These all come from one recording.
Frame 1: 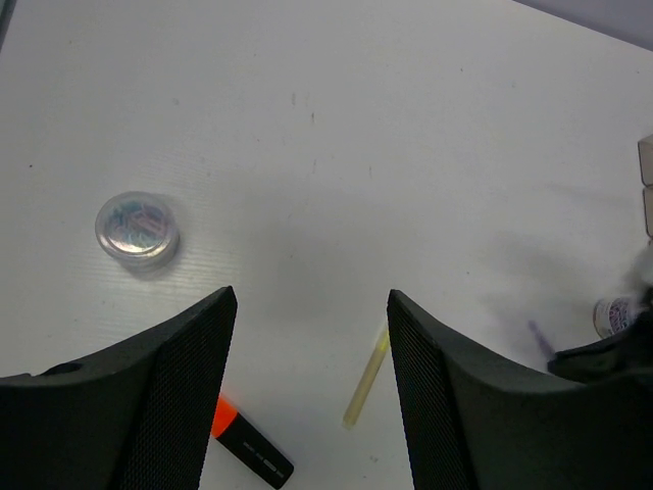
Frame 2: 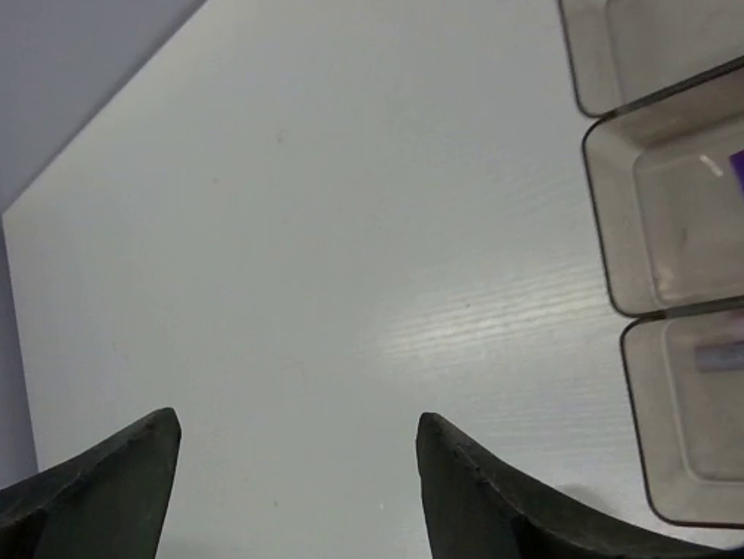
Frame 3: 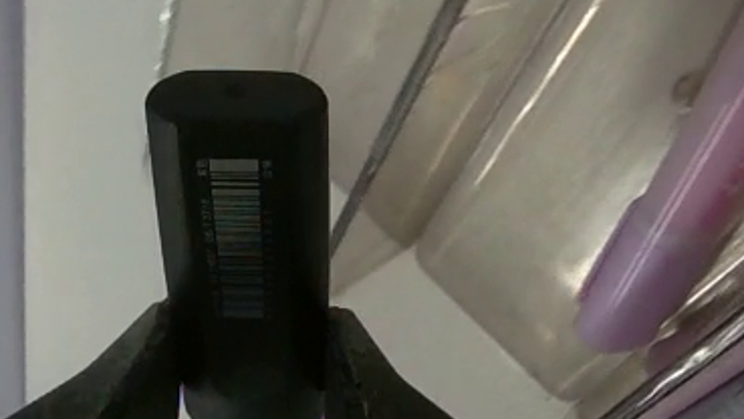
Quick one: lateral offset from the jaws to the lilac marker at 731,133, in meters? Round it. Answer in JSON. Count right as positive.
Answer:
{"right_m": 0.10}
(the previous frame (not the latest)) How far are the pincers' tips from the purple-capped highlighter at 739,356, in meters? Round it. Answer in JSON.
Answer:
{"value_m": 0.21}
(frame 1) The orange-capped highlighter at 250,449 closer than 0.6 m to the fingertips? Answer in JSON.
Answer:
{"value": true}
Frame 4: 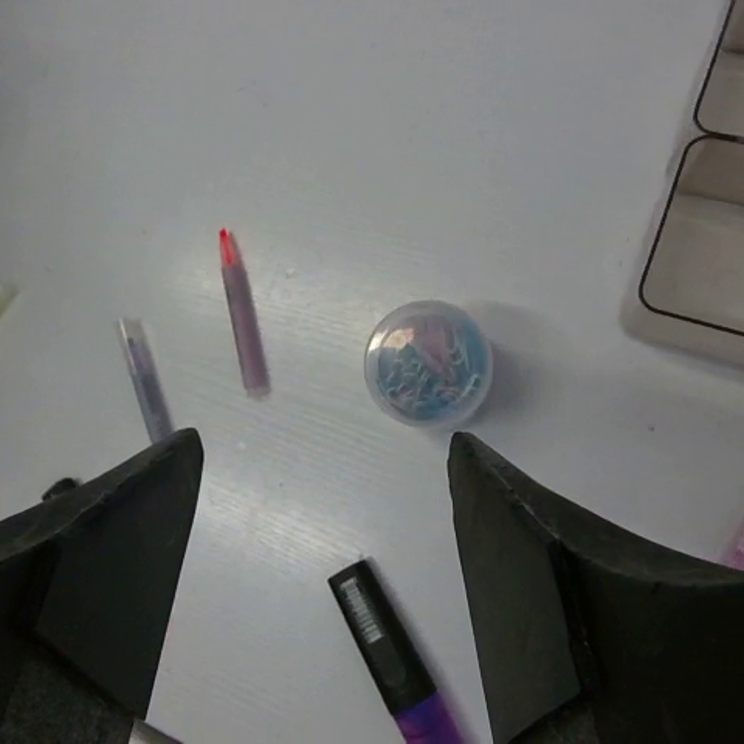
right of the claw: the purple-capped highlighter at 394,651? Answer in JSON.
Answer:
{"value": true}
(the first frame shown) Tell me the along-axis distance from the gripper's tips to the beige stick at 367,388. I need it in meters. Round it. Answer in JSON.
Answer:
{"value_m": 0.06}
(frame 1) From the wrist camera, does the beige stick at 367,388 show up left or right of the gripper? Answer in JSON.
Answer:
{"value": "right"}
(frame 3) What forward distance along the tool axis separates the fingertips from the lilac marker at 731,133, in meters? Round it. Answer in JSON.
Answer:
{"value_m": 0.05}
